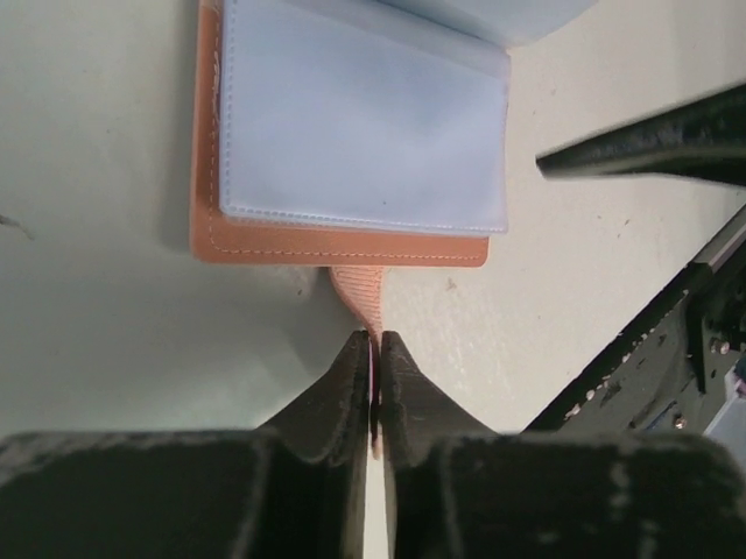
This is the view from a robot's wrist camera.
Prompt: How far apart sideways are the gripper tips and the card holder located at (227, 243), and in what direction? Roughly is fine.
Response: left 3 centimetres

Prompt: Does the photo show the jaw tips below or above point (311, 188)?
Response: below

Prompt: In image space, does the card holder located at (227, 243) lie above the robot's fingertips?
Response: yes

